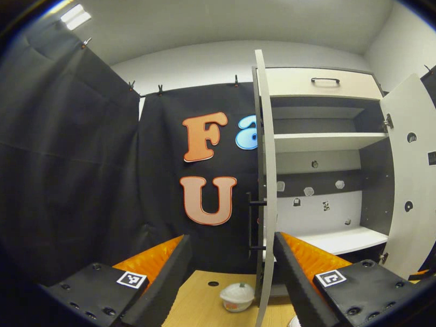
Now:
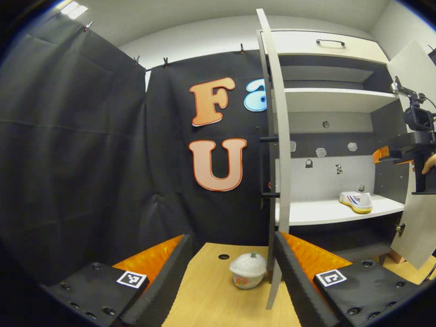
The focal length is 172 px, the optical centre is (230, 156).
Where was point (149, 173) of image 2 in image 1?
[139, 203]
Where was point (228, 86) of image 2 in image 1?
[220, 122]
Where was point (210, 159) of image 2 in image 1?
[201, 195]
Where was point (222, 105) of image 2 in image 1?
[213, 142]
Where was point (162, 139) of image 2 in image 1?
[153, 171]
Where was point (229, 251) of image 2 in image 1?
[219, 279]
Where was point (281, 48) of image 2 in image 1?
[274, 89]
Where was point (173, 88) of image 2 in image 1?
[166, 119]
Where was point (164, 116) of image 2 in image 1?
[156, 148]
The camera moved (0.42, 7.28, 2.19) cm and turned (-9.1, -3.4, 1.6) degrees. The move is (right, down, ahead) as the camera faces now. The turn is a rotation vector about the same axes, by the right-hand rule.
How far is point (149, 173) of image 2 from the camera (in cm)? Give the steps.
In image 1: (139, 203)
Lens distortion: too large to triangulate
Depth by eye ≈ 94.2 cm
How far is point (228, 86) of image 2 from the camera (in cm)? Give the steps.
In image 1: (220, 122)
Lens distortion: too large to triangulate
Depth by eye ≈ 88.6 cm
